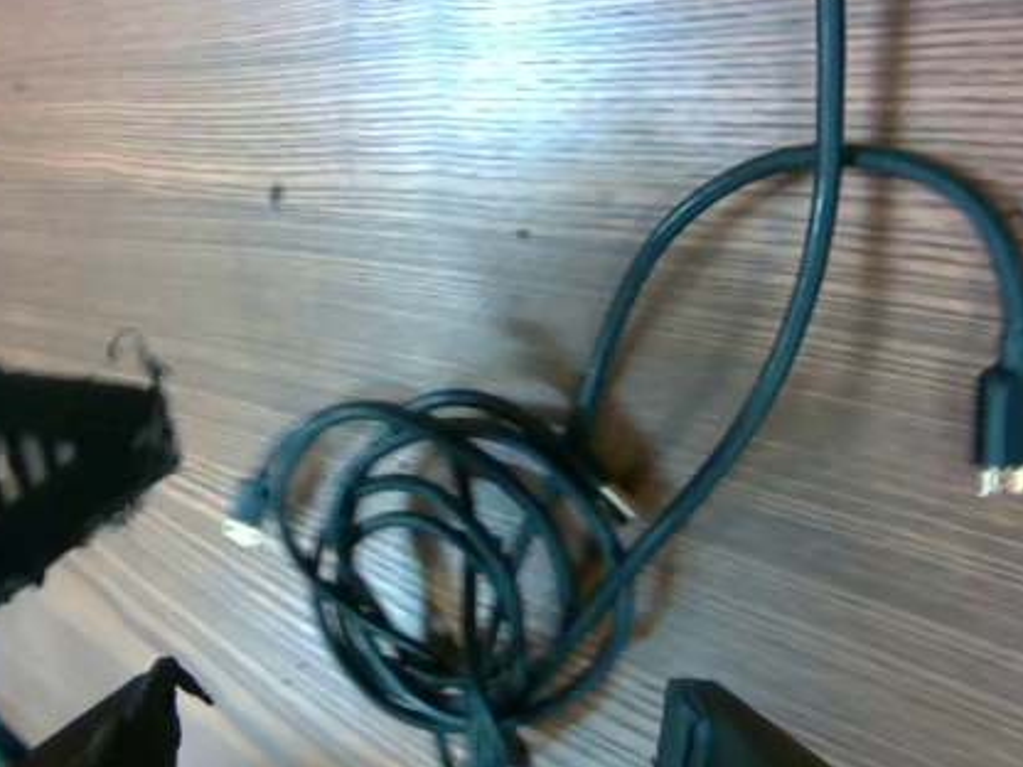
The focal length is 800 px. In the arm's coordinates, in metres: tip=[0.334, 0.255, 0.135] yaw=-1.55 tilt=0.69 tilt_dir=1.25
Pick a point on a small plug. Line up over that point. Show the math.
Small plug: pixel (1014, 426)
Spot straight below the gripper: (774, 466)
Offset right in the image ≈ 0.049 m
Offset up in the image ≈ 0.019 m
Image right, in the arm's axes = (cos(yaw), sin(yaw)) = (cos(-1.55), sin(-1.55)) = (0.021, -1.000)
Image up, in the arm's axes = (-sin(yaw), cos(yaw)) = (1.000, 0.021)
Move = offset right × image right + offset up × image up = 0.049 × (0.021, -1.000) + 0.019 × (1.000, 0.021) = (0.020, -0.049) m
Target = tip + move = (0.334, 0.255) + (0.020, -0.049) = (0.354, 0.206) m
Distance to move = √(0.020² + (-0.049)²) = 0.053 m
Lined up before the move (within 0.02 m)? 0.053 ≥ 0.02, so no
